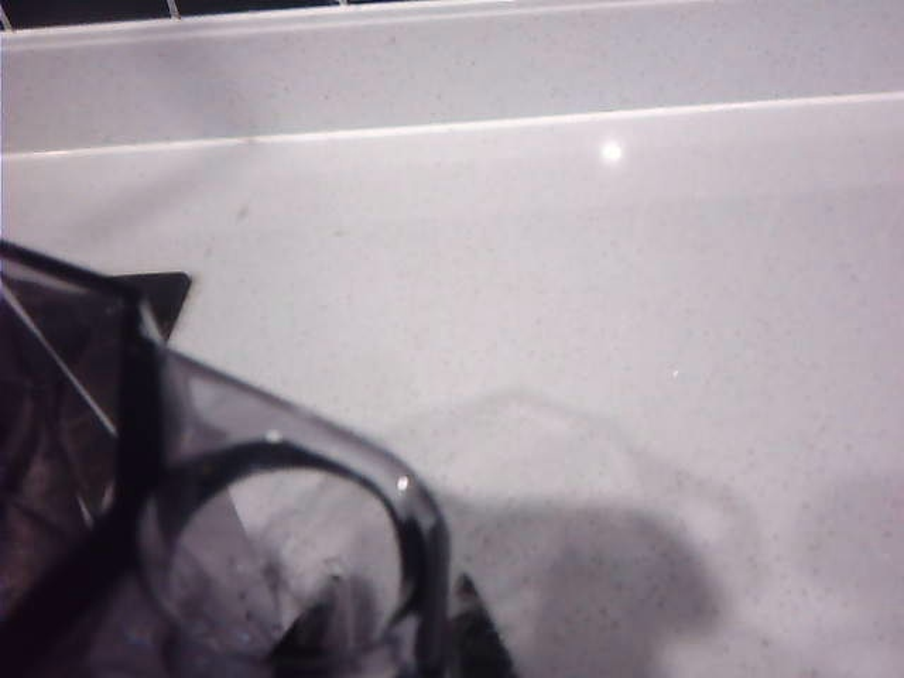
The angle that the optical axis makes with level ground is 44 deg.
